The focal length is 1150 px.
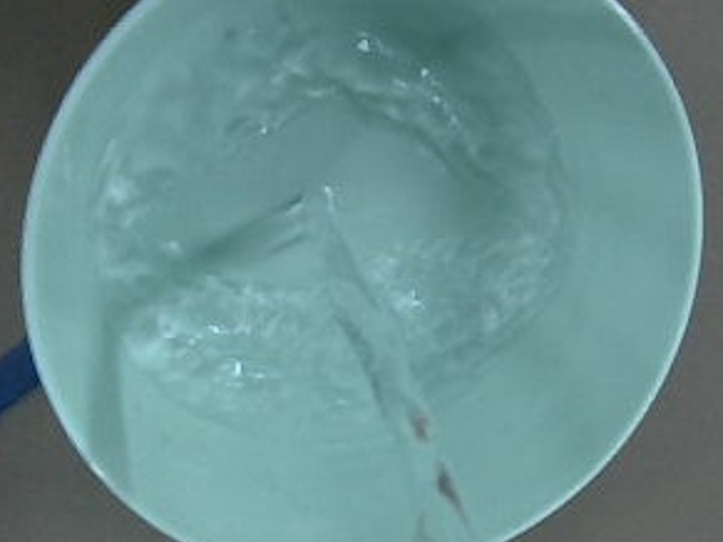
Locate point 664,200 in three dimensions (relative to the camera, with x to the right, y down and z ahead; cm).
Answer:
(5.7, -1.3, 21.4)

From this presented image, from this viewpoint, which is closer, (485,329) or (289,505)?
(289,505)

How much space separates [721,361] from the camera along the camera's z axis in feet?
0.889

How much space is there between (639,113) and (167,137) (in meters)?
0.087

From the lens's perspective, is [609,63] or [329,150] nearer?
[609,63]

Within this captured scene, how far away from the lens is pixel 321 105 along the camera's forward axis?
228mm

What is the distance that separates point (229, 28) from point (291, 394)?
75mm

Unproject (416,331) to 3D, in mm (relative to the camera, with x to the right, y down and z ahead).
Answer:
(12, 13, 245)

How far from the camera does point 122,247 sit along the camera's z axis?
0.730ft

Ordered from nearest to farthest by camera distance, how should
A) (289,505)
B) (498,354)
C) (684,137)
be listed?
(684,137) → (289,505) → (498,354)

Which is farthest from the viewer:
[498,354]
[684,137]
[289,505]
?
[498,354]

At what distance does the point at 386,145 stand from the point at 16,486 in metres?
0.104

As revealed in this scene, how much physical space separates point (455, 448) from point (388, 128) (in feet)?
0.221

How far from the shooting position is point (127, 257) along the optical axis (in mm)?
224

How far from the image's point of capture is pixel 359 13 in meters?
0.217

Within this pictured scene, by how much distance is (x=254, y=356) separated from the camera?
0.778 feet

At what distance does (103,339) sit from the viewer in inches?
8.56

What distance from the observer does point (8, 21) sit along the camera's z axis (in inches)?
8.44

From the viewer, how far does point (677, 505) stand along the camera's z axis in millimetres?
279

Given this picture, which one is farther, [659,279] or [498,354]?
[498,354]

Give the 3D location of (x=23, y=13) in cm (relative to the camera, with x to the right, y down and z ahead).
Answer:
(-6.1, -4.6, 21.5)

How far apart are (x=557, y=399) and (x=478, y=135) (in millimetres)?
56
